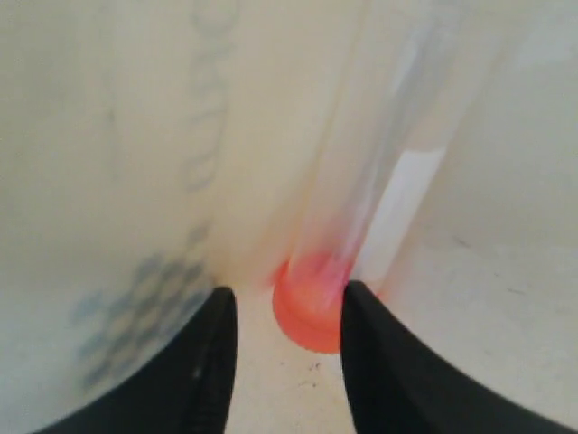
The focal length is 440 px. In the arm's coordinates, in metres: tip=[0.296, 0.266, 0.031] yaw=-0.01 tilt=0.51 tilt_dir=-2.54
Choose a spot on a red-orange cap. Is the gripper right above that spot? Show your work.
Red-orange cap: at (312, 316)
Spot straight below the gripper: (324, 248)
Gap right in the image ≈ 0.001 m
Gap up in the image ≈ -0.023 m
Image right, in the arm's axes = (cos(yaw), sin(yaw)) = (cos(-0.01), sin(-0.01)) = (1.000, -0.010)
Image up, in the arm's axes = (-sin(yaw), cos(yaw)) = (0.010, 1.000)
Move = gap right × image right + gap up × image up = 0.001 × (1.000, -0.010) + (-0.023) × (0.010, 1.000) = (0.001, -0.023) m
Target = tip + move = (0.296, 0.266) + (0.001, -0.023) = (0.297, 0.243) m
Length of the move = √(0.001² + (-0.023)²) = 0.023 m
Lined up (within 0.02 m)? 0.023 ≥ 0.02, so no
